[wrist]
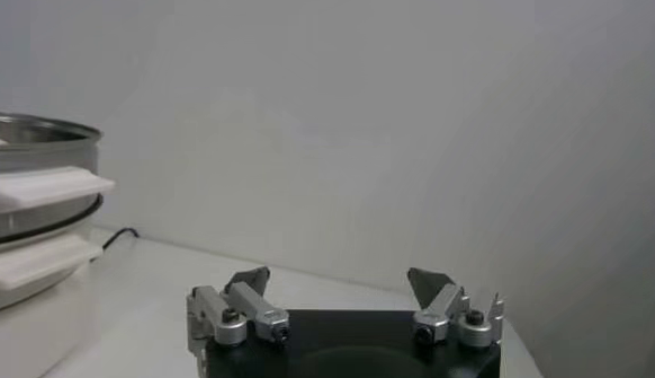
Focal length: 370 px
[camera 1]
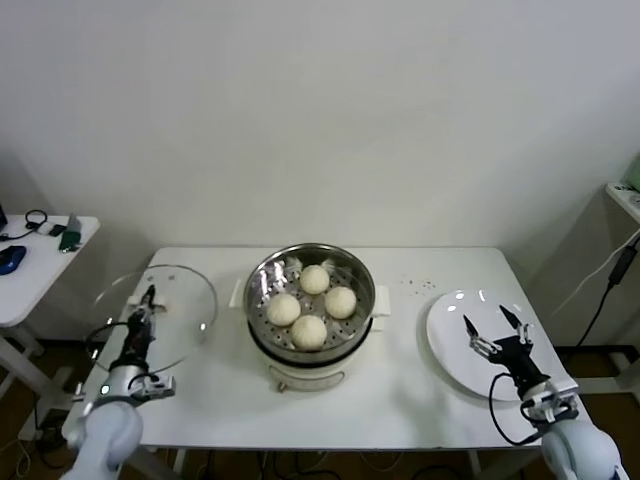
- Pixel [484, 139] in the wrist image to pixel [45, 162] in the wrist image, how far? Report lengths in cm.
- approx. 53.4 centimeters
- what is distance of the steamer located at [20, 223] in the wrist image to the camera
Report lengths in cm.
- approx. 27.3 centimeters
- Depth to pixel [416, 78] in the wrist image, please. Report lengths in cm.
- approx. 55.4 centimeters
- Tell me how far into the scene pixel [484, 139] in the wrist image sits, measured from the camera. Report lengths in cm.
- approx. 55.4 centimeters
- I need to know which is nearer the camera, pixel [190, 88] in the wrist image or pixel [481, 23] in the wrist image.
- pixel [481, 23] in the wrist image
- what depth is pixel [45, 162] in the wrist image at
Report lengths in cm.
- approx. 28.7 centimeters
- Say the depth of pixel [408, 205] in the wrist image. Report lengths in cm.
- approx. 59.3 centimeters
